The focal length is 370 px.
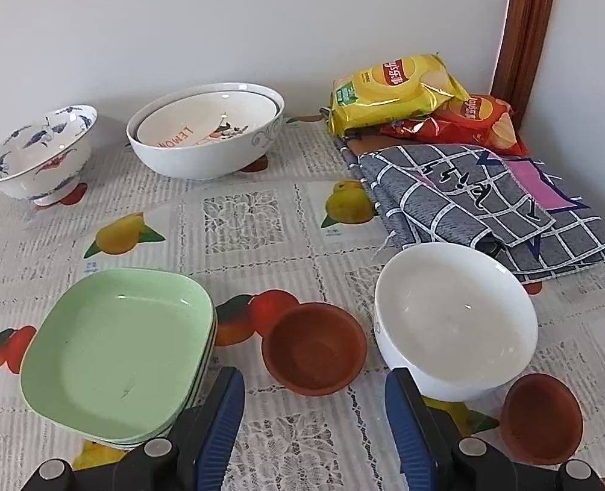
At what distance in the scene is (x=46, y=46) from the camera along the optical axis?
391 mm

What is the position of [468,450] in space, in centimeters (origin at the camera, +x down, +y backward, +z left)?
(4.6, -6.9, -3.8)

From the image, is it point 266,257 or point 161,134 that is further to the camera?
point 161,134

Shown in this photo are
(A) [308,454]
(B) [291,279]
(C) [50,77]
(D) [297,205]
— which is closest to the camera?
(A) [308,454]

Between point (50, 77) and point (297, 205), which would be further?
point (50, 77)

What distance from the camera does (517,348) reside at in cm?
22.0

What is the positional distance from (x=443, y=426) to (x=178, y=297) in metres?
0.24

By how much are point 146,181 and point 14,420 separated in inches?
12.50

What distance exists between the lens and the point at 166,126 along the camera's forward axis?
46.7cm

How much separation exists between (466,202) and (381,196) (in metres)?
0.09

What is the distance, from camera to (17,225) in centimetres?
38.5

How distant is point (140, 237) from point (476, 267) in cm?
31.4

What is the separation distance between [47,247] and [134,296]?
172 millimetres

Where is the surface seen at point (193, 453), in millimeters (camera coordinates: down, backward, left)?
(46, -72, 25)

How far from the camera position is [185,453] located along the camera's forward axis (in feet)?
0.24

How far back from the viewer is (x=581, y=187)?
48.3 centimetres

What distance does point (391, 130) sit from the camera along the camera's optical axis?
0.48 m

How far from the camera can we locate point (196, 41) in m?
0.46

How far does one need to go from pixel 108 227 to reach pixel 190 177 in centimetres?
10.6

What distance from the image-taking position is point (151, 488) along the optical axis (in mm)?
59

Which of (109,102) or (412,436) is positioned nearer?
(412,436)

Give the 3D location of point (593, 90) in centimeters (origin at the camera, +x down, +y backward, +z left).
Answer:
(-25.9, -41.1, -44.8)

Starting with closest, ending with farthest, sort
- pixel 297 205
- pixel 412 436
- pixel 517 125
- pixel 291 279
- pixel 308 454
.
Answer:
1. pixel 412 436
2. pixel 308 454
3. pixel 291 279
4. pixel 297 205
5. pixel 517 125
